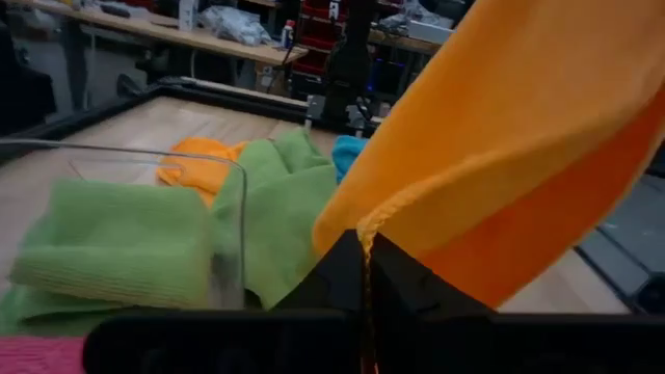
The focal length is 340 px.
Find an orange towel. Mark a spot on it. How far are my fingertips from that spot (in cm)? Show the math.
Where the fingertips would meet: pixel (366, 248), depth ≈ 11.0 cm
Orange towel: pixel (536, 164), depth ≈ 11.9 cm
Ahead = object depth - fingertip depth = 11.9 - 11.0 = 0.9 cm
Right of the fingertips ≈ 6.2 cm
Down from the fingertips ≈ -2.8 cm
Total distance = √(ahead² + right² + down²) = √(0.9² + 6.2² + (-2.8)²) = 6.9 cm
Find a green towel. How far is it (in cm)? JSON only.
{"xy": [116, 248], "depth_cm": 17.9}
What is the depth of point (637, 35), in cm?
11.5
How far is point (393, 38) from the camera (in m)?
2.263
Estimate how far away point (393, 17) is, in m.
2.384
